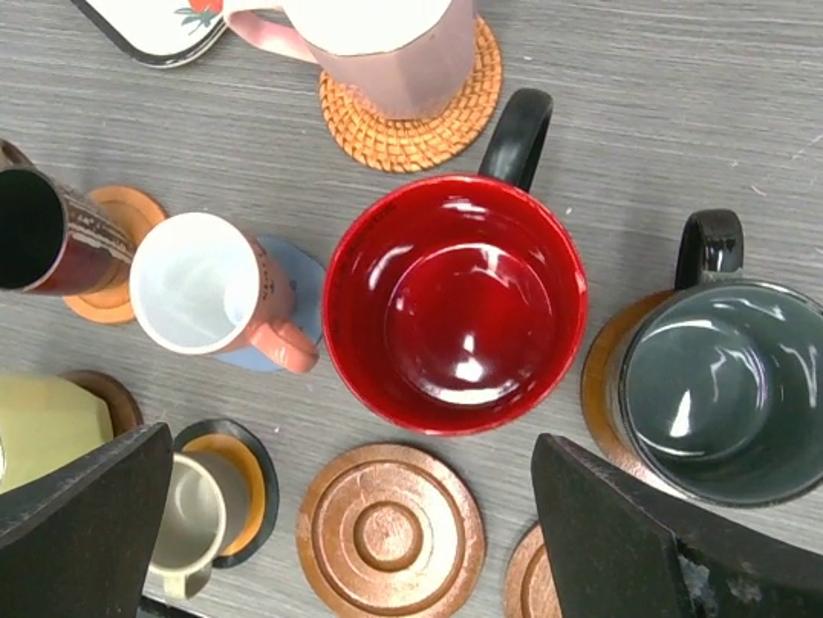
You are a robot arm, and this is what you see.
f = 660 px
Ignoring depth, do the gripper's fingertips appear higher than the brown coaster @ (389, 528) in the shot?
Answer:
Yes
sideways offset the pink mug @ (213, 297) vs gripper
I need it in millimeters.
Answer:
69 millimeters left
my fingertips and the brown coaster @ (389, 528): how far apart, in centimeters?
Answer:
~24.5 centimeters
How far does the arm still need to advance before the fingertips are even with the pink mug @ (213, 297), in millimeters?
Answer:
~150 millimeters
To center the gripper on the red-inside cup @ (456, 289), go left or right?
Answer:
Right
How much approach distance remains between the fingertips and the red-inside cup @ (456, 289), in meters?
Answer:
~0.179 meters
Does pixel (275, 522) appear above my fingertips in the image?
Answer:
No
